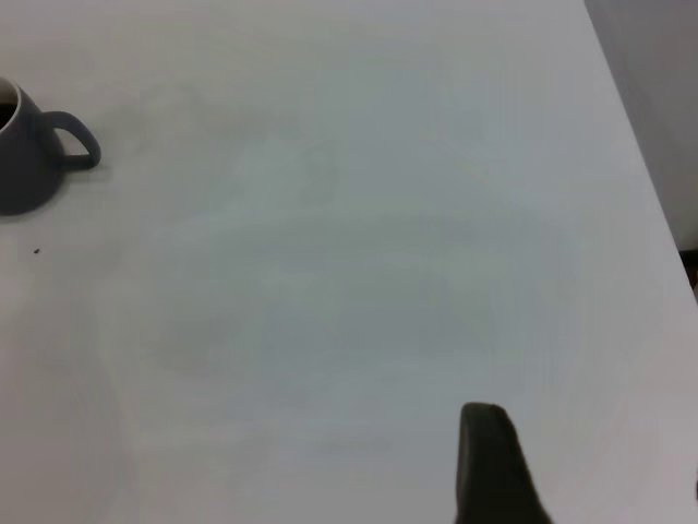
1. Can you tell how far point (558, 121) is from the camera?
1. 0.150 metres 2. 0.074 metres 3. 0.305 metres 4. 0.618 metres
4. 0.618 metres
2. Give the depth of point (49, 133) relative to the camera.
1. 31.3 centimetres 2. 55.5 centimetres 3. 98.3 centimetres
2. 55.5 centimetres
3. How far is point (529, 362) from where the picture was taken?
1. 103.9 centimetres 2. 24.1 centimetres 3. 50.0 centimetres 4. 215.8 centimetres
3. 50.0 centimetres
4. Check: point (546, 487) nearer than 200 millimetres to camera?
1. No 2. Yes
1. No
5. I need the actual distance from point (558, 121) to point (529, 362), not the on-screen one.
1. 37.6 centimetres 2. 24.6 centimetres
2. 24.6 centimetres
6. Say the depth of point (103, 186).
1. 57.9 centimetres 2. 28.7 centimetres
1. 57.9 centimetres
